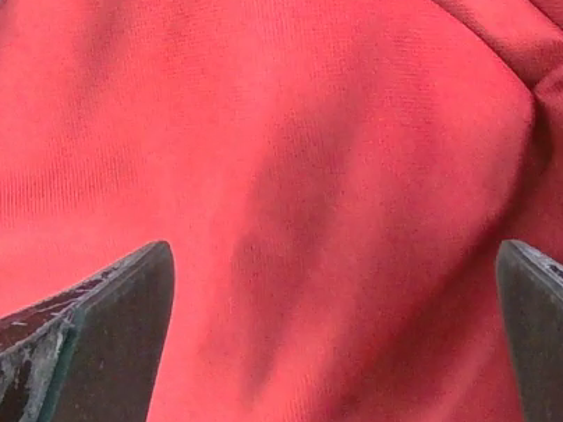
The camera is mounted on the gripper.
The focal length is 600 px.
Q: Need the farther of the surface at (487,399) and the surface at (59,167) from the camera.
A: Farther: the surface at (59,167)
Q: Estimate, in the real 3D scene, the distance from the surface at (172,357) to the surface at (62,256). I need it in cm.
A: About 4.4 cm, straight-line.
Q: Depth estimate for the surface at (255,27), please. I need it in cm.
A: It's roughly 16.6 cm from the lens.
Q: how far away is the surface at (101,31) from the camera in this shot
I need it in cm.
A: It's 17.8 cm away.
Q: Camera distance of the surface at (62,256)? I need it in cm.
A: That's 18.7 cm.
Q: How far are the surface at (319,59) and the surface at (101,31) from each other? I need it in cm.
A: Somewhere around 6.5 cm.
